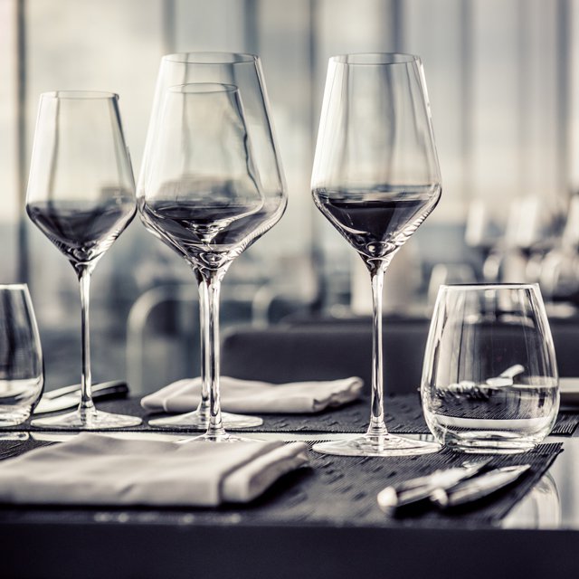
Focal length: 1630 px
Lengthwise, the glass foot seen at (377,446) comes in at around 7.8 centimetres.
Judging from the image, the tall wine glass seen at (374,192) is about 24.8 centimetres long.
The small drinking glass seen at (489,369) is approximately 7.9 centimetres in width.
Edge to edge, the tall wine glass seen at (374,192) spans 7.9 centimetres.
